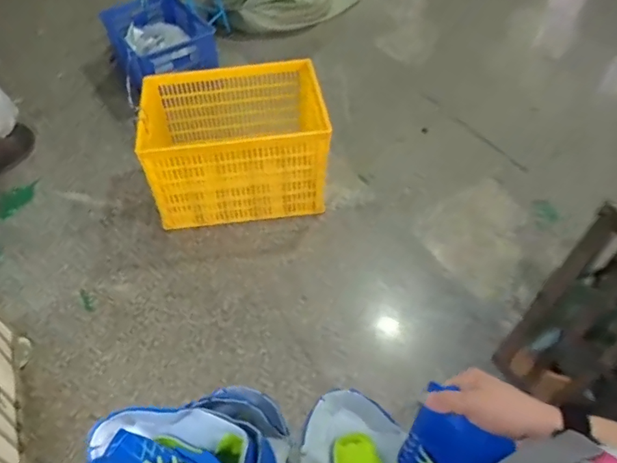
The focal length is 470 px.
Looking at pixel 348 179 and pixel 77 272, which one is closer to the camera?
pixel 77 272

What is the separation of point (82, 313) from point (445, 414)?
4.825 ft

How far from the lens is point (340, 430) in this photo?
2.588 feet

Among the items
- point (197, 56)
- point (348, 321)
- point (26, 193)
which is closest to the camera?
point (348, 321)

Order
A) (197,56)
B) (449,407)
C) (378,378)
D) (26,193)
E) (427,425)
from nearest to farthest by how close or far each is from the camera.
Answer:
(449,407)
(427,425)
(378,378)
(26,193)
(197,56)

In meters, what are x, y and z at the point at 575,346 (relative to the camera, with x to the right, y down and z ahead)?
(0.563, 0.246, 1.069)

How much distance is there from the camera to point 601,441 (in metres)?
0.44

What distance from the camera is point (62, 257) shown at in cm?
176.8

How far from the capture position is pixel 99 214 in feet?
6.36

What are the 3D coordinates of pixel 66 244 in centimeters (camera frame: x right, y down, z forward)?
(-98.2, 5.4, 181.2)

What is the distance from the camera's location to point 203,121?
82.18 inches

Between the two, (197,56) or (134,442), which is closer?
(134,442)

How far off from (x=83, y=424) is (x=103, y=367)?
0.19 m

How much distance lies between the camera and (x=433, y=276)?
1.72 meters

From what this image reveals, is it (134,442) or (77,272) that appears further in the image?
(77,272)

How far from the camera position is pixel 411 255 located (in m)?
1.80

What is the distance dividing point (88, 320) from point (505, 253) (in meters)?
1.56

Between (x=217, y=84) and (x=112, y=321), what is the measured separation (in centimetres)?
104.7

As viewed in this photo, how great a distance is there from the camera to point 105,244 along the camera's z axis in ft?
5.94

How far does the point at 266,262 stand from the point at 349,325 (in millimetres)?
387

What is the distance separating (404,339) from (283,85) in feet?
3.61

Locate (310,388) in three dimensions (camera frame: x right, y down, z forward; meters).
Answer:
(0.003, 0.482, 1.450)

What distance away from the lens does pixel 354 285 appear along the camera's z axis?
1712 mm
